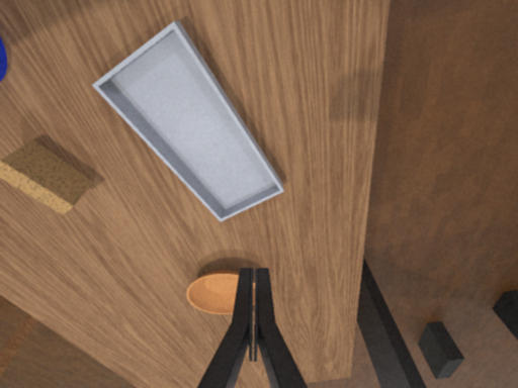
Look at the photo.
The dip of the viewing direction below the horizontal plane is 53°.
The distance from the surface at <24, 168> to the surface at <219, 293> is 13.2 inches.
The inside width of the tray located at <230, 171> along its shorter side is 3.5 inches.
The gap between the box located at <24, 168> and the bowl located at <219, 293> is 7.8 inches.
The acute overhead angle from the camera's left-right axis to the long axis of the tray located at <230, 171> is 60°.
